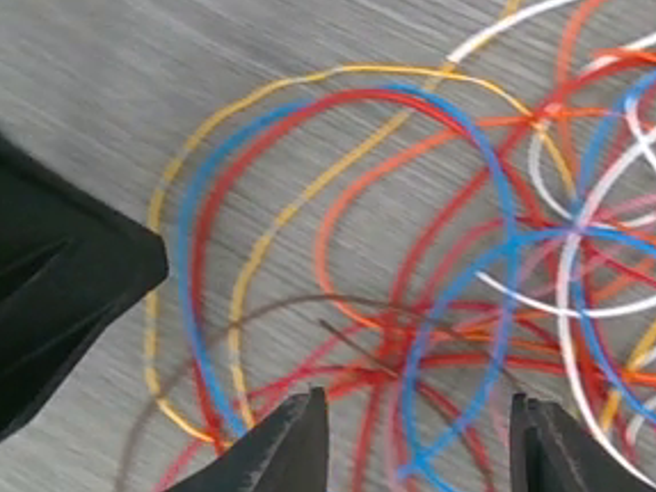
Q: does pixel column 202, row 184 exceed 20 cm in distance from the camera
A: yes
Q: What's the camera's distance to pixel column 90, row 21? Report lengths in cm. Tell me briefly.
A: It's 33.8 cm away.
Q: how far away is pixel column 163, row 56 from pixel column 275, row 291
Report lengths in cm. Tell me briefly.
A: Best guess: 9.3 cm.
